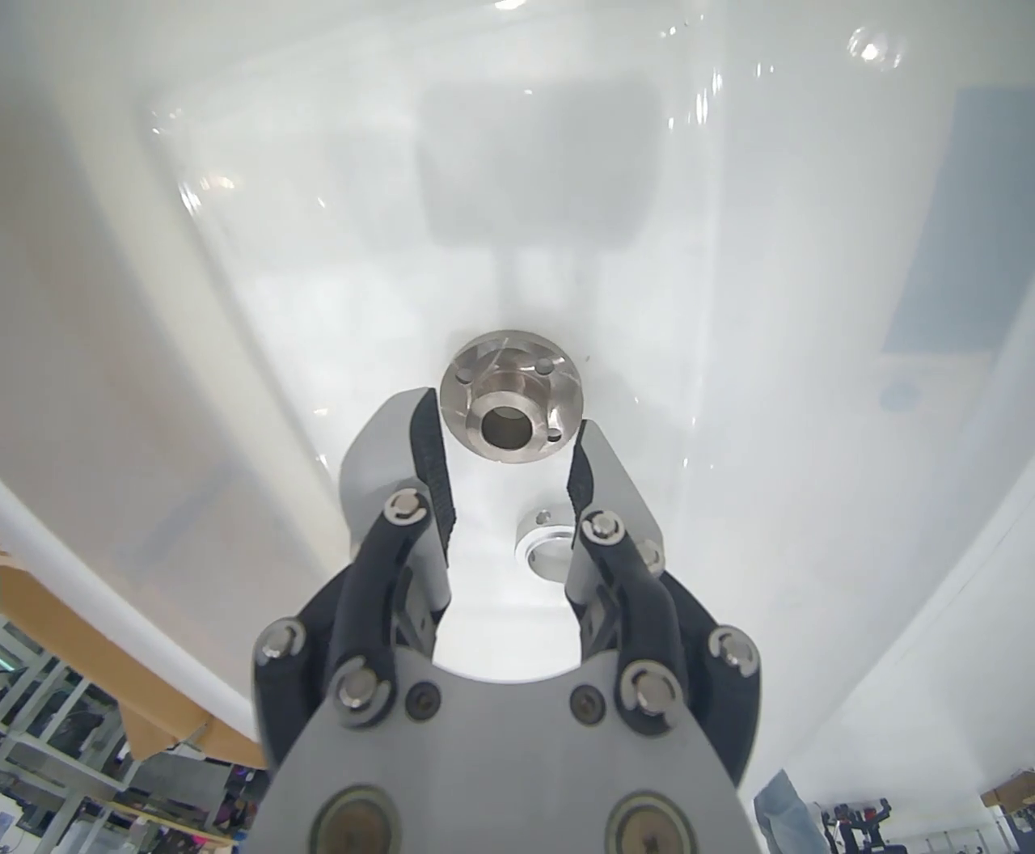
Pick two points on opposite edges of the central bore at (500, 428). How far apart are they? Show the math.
Physical size ≈ 1.8 cm
Edge pixels: (481, 428), (532, 428)
Size in pixels = 532 - 481 = 51 px
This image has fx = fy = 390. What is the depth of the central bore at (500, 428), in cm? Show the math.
Depth = focal length * physical size / size in pixels = 390 * 1.8 / 51 = 13.8 cm
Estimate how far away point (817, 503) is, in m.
0.171
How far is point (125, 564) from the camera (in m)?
0.140
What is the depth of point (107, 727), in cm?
285.4
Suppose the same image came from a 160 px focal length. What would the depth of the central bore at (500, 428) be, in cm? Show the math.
Depth = focal length * physical size / size in pixels = 160 * 1.8 / 51 = 5.6 cm
